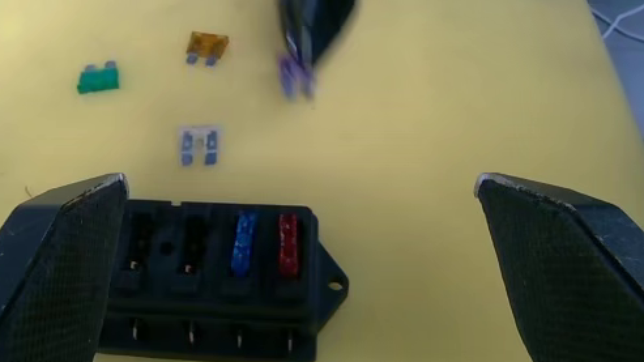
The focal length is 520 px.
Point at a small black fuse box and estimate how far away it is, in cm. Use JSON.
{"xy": [235, 282], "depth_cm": 14.6}
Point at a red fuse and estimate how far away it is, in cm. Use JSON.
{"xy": [288, 222], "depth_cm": 15.3}
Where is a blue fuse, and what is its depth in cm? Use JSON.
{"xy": [242, 252], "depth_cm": 14.9}
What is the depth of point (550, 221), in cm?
7.8
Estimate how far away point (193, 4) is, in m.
0.277
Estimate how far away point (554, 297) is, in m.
0.077
